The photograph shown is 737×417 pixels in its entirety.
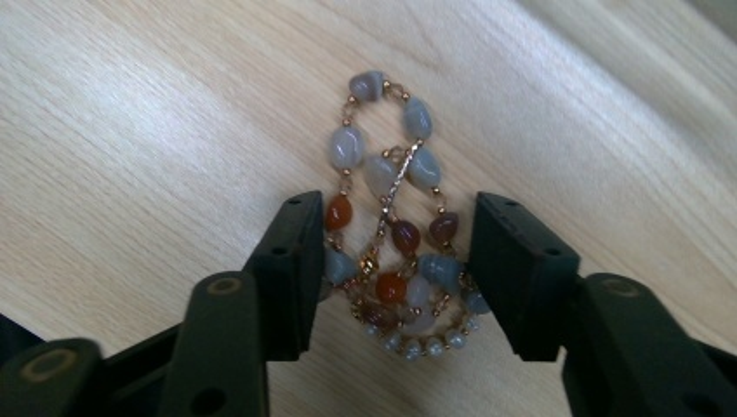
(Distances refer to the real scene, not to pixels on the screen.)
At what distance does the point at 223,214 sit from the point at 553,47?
99 millimetres

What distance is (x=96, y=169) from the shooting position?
0.339 feet

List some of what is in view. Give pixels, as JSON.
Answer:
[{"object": "thin gold chain", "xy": [400, 178]}]

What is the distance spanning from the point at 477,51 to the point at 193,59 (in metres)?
0.074

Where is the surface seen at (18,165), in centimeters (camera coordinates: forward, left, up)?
(10.3, 9.6, 1.2)

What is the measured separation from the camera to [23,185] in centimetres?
10.4

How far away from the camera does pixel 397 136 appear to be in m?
0.102

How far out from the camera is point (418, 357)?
0.113 meters

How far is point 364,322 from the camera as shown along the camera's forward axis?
0.364 feet

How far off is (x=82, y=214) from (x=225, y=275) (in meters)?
0.065

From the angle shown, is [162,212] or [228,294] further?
[162,212]

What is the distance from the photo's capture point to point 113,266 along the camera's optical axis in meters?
0.108

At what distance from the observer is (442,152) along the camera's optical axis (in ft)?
0.336

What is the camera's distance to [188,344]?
0.055 metres

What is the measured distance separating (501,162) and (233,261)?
0.262ft

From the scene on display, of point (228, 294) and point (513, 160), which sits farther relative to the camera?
point (513, 160)

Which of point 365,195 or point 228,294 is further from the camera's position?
point 365,195

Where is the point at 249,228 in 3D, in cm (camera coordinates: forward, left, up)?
(10.6, 3.3, -0.6)
